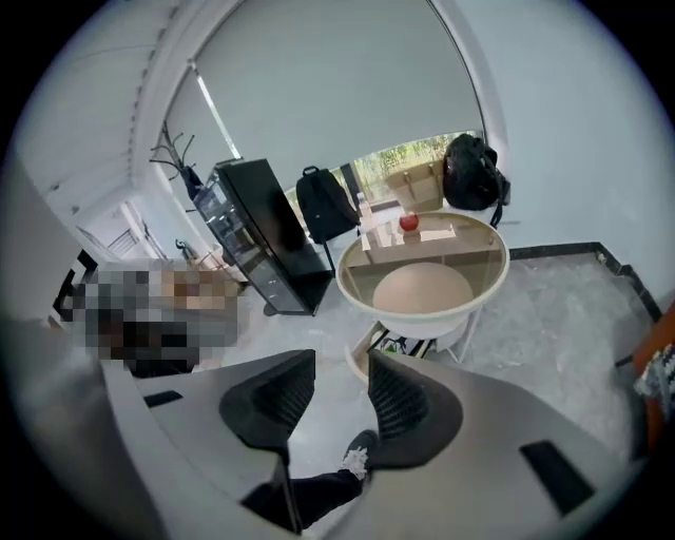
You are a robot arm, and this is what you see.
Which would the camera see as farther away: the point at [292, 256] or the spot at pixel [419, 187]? The point at [292, 256] is farther.
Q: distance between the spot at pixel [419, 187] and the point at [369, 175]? The distance is about 40.2cm.
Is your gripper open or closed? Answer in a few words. It is open.
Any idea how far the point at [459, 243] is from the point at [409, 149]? Just about 75.8cm.
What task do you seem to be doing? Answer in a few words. Probably approaching to pick up the red fruit
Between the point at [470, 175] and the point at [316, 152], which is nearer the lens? the point at [470, 175]
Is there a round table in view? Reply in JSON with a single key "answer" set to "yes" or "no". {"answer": "yes"}
